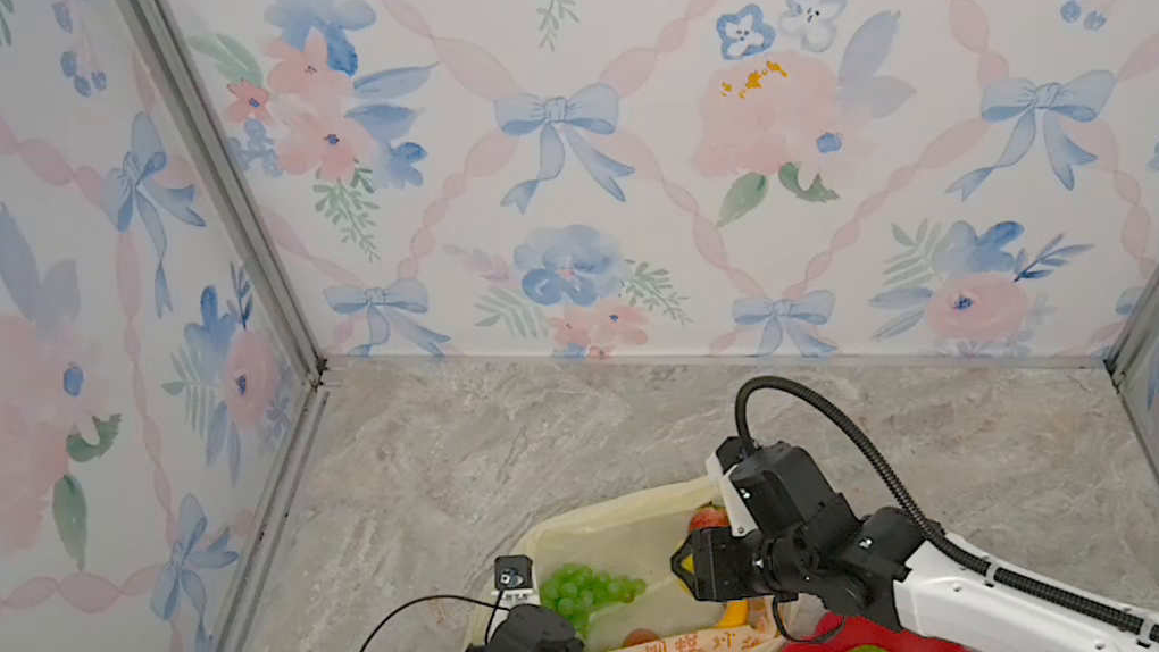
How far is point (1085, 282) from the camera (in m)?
1.157
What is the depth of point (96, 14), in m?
0.813
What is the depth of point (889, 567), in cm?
59.6
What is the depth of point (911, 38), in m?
0.916
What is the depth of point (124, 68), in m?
0.855
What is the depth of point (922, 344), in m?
1.255
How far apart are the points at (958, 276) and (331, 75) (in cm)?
81.7
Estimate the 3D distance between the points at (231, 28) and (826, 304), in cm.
78.6
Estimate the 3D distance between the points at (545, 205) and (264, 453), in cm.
51.4
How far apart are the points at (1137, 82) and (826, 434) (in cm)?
53.7
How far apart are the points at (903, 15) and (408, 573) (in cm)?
83.5
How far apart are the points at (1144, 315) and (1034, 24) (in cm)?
47.2
